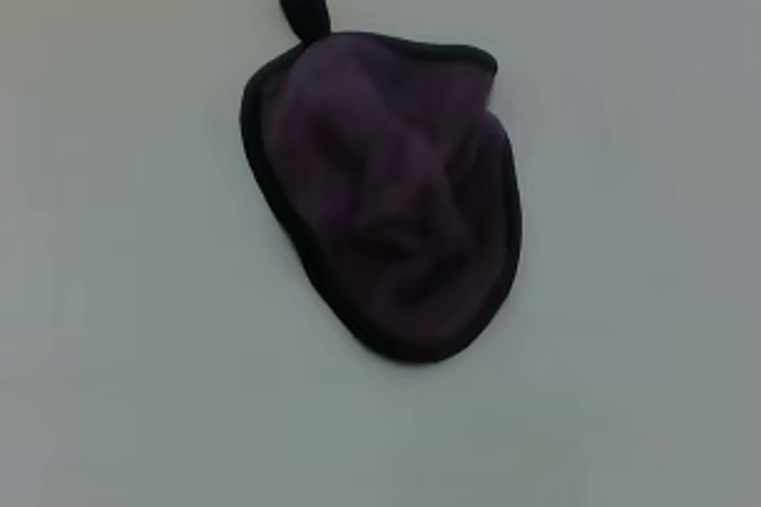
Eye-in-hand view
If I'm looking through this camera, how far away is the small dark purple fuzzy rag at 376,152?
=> ~59.2 centimeters
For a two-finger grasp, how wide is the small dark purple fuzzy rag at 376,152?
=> ~12.4 centimeters
